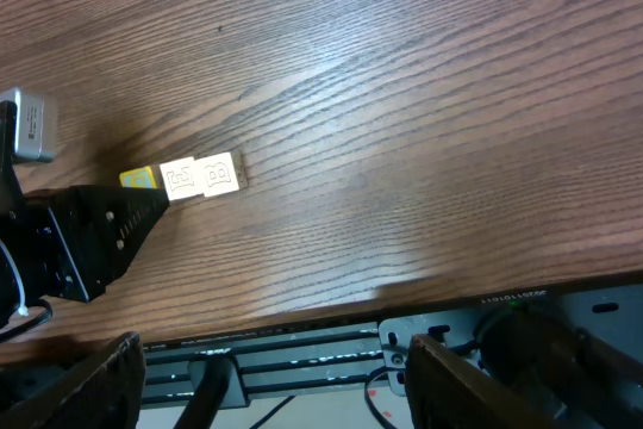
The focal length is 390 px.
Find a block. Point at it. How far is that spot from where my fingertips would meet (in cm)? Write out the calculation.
Where the fingertips would meet: at (272, 354), depth ≈ 9.5 cm
Block: at (222, 179), depth ≈ 30.1 cm
Forward = object depth - fingertip depth = 30.1 - 9.5 = 20.6 cm
Right of the fingertips ≈ -3.9 cm
Down from the fingertips ≈ -6.1 cm
Total distance = √(forward² + right² + down²) = √(20.6² + (-3.9)² + (-6.1)²) = 21.8 cm
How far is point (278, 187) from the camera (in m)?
0.324
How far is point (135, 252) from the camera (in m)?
0.271
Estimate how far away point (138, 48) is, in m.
0.323
